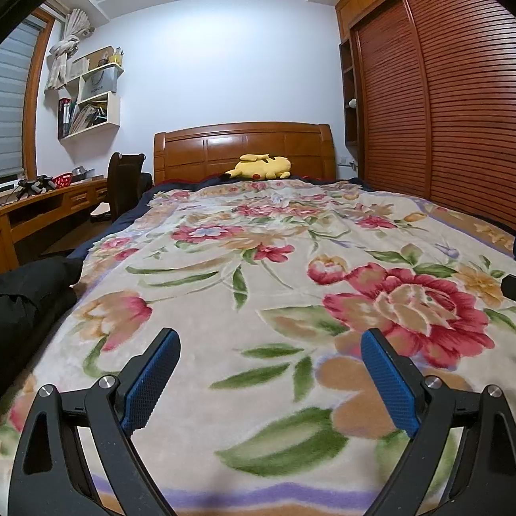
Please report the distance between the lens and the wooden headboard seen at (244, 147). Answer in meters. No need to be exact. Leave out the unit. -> 1.67
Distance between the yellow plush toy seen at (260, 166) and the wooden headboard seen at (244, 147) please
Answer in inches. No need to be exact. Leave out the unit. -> 11
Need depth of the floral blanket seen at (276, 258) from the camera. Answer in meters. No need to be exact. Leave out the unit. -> 0.49
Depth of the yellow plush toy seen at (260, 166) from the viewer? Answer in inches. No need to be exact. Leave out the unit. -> 61
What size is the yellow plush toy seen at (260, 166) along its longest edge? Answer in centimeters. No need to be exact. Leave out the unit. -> 38
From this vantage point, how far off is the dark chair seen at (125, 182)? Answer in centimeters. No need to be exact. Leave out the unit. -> 113
